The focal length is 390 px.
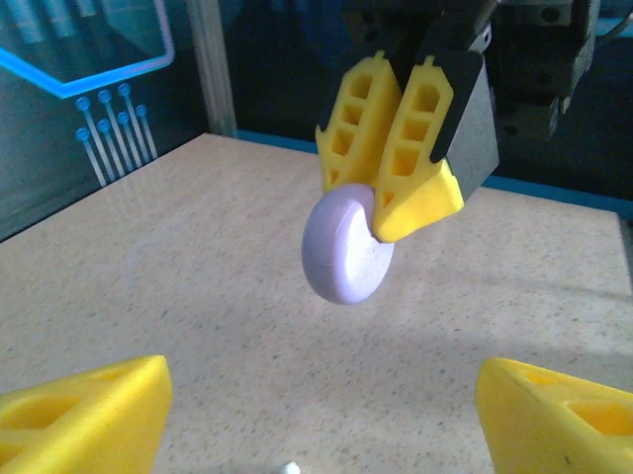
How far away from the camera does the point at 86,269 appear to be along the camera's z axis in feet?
1.467

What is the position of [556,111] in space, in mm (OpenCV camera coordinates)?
(101, -53, 160)

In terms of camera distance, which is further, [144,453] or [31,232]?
[31,232]

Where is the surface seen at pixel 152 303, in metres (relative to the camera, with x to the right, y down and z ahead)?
(-0.170, 0.070, 0.398)

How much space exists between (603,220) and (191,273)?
51.8 cm

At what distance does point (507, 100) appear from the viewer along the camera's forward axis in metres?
0.163

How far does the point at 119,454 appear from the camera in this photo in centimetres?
7.0

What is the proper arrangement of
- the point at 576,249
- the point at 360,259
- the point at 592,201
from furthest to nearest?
the point at 592,201 → the point at 576,249 → the point at 360,259

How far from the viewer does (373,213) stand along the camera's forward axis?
14.7 cm

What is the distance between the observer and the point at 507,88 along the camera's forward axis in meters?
0.159

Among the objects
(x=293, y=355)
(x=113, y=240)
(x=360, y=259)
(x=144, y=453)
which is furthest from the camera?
(x=113, y=240)

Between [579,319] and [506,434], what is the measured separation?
361mm

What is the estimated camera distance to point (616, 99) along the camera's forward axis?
1.612 ft

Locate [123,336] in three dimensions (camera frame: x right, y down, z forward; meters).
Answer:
(-0.185, 0.095, 0.365)

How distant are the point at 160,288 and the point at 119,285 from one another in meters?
0.049

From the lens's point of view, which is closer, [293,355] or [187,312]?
[293,355]

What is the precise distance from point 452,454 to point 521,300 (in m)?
0.184

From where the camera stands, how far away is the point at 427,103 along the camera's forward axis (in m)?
0.145

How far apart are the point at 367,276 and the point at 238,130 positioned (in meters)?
0.720

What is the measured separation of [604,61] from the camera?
18.78 inches

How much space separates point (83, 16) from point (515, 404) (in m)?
0.665

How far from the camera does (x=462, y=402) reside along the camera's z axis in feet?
0.991

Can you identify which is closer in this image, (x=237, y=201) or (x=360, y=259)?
(x=360, y=259)
